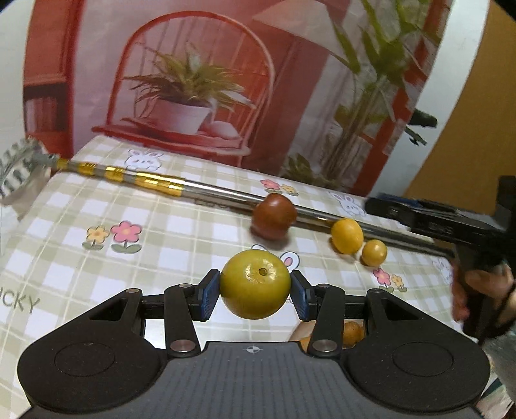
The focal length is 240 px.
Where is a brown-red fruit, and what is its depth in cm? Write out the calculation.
Pixel: (273, 215)
Endpoints: (261, 237), (285, 197)
Size in pixels = sqrt((285 - 261)^2 + (237 - 197)^2) = 47 px
Real size: about 6.6 cm
Distance = focal length * real size / size in pixels = 240 * 6.6 / 47 = 33.7 cm
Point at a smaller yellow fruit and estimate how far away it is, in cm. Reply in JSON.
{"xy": [373, 253], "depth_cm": 35.5}
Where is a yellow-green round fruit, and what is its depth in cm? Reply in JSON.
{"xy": [255, 283], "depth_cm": 12.4}
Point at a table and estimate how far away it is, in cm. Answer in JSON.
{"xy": [161, 231], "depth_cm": 29.7}
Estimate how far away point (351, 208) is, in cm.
51.7
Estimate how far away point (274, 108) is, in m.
0.59
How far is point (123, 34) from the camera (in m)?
0.38
